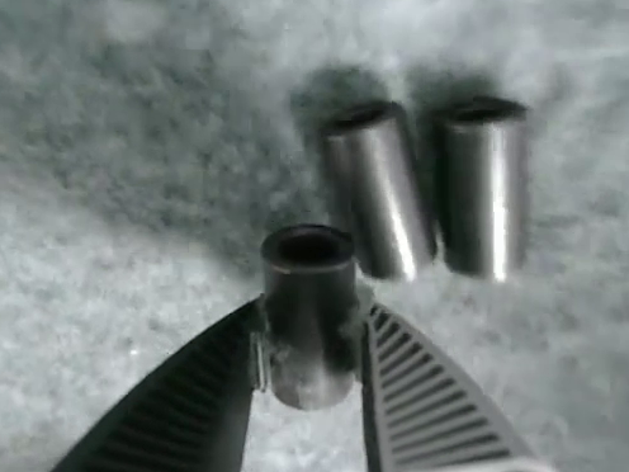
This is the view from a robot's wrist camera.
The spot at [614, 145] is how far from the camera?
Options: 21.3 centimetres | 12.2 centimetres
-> 12.2 centimetres
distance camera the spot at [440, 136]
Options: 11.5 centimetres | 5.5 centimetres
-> 11.5 centimetres
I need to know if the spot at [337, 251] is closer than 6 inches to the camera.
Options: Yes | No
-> Yes
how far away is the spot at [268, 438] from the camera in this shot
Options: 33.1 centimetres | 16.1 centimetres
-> 16.1 centimetres
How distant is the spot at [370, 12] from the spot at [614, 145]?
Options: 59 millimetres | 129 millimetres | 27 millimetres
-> 59 millimetres
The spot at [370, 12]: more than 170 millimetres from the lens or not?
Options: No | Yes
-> No
